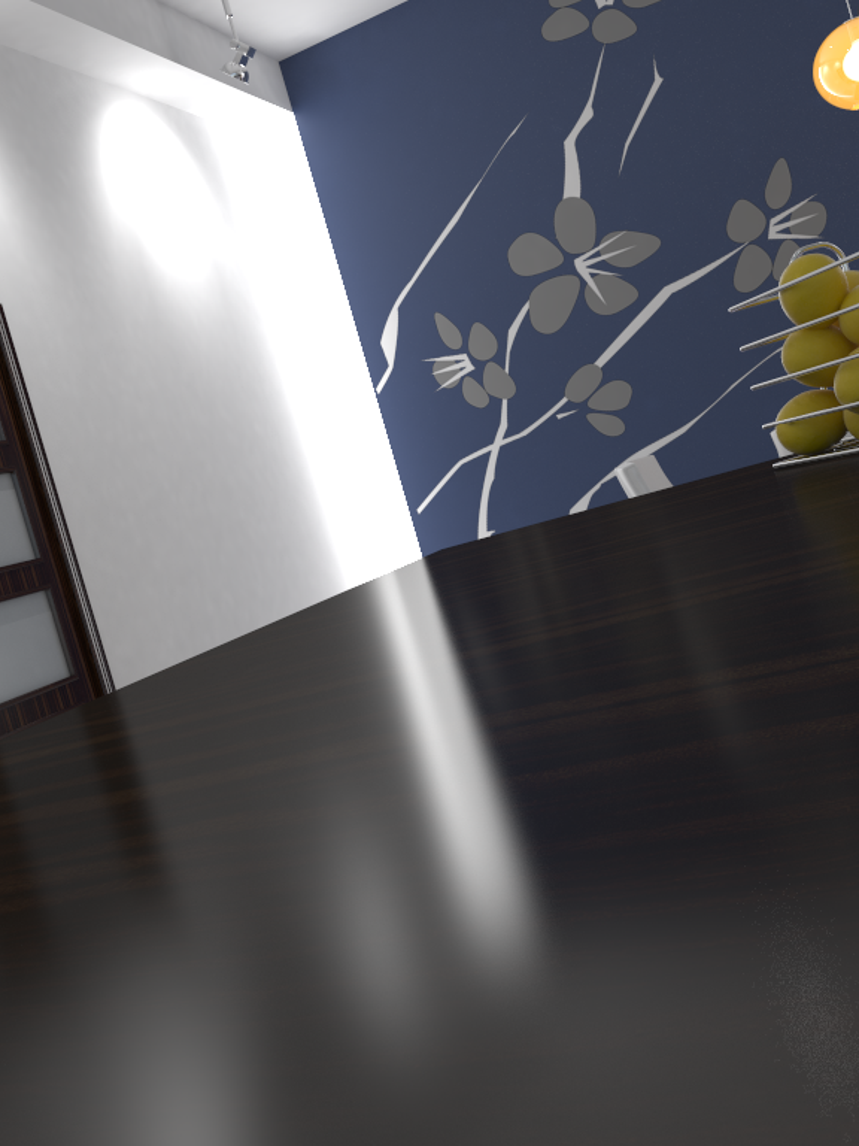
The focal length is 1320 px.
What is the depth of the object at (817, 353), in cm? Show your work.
Edge pixels: (782, 347), (854, 347)
Physical size ≈ 5.8 cm
Apparent size = 854 − 782 = 72 px
Depth = focal length × physical size ÷ apparent size = 1320 × 5.8 ÷ 72 = 106.3 cm
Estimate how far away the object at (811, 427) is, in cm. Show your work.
Edge pixels: (775, 427), (845, 427)
Physical size ≈ 5.8 cm
Apparent size = 845 − 775 = 70 px
Depth = focal length × physical size ÷ apparent size = 1320 × 5.8 ÷ 70 = 109.4 cm
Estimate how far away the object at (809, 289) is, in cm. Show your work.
Edge pixels: (809, 253), (809, 321)
Physical size ≈ 5.4 cm
Apparent size = 321 − 253 = 68 px
Depth = focal length × physical size ÷ apparent size = 1320 × 5.4 ÷ 68 = 104.8 cm
